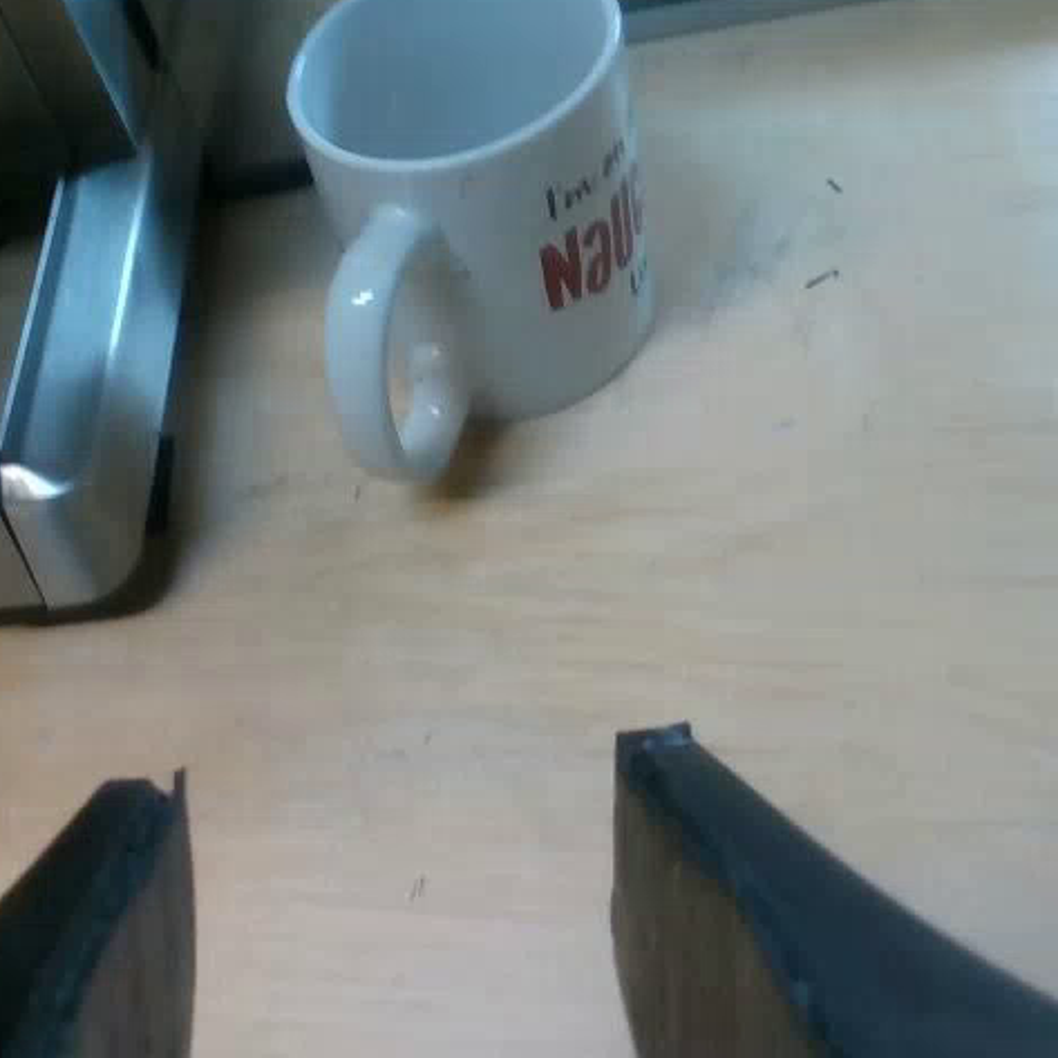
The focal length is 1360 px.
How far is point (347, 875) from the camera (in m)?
0.317
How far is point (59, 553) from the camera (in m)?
0.352
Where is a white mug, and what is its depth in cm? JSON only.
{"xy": [488, 197], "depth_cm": 31.3}
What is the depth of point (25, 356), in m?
0.363
